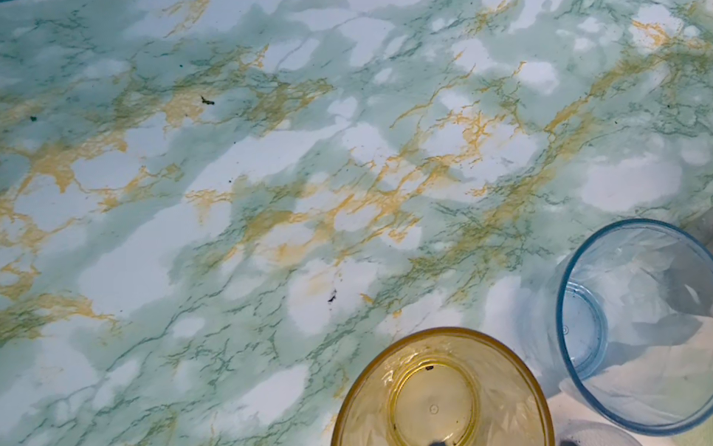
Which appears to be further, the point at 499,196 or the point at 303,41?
the point at 303,41

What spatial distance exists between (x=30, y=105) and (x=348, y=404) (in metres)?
0.313

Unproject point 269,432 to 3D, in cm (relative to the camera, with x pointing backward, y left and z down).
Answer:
(-33.3, 4.5, 11.5)

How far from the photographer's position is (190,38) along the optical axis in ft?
1.296

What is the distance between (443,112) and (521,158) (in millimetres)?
67

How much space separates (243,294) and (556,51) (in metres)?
0.281

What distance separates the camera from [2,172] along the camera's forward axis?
385 millimetres

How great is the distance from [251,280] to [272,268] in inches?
0.56

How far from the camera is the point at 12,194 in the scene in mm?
382

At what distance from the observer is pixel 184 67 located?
390mm

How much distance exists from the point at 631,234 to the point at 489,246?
0.455ft

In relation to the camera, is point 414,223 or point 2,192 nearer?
point 414,223

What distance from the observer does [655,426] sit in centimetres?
18.0

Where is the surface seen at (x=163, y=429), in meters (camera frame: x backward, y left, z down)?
(-0.341, 0.103, 0.110)

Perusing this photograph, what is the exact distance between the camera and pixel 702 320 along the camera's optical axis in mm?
205

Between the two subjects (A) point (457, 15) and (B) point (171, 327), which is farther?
(A) point (457, 15)

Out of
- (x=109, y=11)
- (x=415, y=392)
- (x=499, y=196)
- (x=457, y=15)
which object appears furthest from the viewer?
(x=109, y=11)

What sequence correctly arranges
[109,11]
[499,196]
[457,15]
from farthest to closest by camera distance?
[109,11] → [457,15] → [499,196]

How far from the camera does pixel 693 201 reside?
32.5 cm

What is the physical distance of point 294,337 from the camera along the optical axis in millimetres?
343

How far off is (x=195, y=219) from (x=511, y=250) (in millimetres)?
210

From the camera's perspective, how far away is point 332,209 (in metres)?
0.357

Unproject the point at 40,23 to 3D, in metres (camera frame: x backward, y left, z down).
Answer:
(-0.407, 0.206, -0.130)
